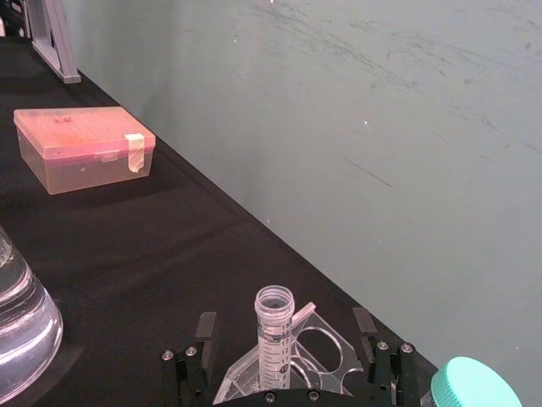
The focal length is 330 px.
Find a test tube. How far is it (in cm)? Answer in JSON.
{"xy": [273, 335], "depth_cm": 15.3}
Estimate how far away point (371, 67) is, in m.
0.61
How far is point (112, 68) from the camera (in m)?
1.17
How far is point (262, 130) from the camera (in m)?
0.81
